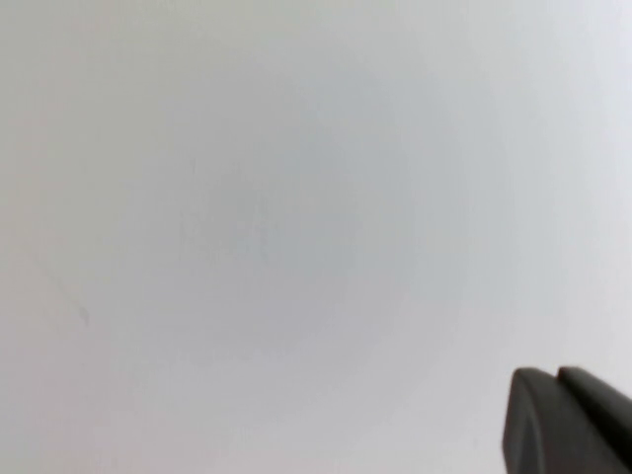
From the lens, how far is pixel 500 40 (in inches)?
21.07

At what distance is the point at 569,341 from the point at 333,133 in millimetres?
297

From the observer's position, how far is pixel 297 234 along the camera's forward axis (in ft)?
1.84

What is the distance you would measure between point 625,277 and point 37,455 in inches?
23.02

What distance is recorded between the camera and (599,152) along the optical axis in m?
0.55

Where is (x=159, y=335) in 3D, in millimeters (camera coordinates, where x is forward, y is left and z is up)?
(570, 147, -81)

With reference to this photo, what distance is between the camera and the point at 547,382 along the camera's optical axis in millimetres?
106

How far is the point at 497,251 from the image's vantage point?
56.3 centimetres

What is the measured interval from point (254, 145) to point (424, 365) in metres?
0.27

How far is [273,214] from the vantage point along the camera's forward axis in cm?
55.8

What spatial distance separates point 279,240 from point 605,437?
47.9 centimetres

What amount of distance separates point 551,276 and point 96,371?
43.9cm

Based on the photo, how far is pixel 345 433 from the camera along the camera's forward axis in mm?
585

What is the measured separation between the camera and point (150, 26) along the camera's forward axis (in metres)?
0.53

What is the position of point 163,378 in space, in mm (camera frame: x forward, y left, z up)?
(575, 144, -123)

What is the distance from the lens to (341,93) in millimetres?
543

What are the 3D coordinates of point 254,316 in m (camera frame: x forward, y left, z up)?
(0.570, 0.057, -0.064)

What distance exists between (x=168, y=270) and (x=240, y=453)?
7.58 inches
